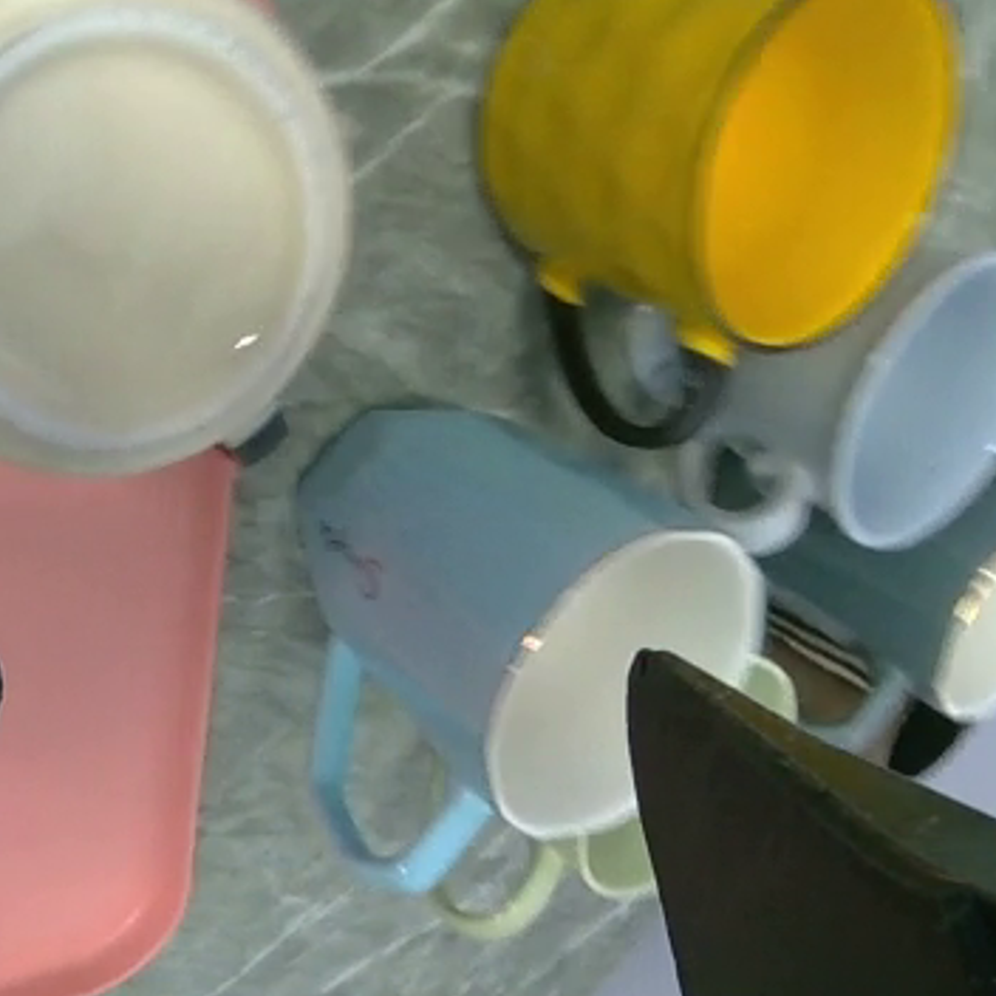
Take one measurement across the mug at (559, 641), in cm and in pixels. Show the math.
Real size: about 11.3 cm
Opposite edges: (328, 654), (760, 631)
Size in pixels = sqrt((760 - 328)^2 + (654 - 631)^2) = 433 px
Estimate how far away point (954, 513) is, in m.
0.337
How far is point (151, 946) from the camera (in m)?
0.354
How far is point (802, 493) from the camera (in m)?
0.306
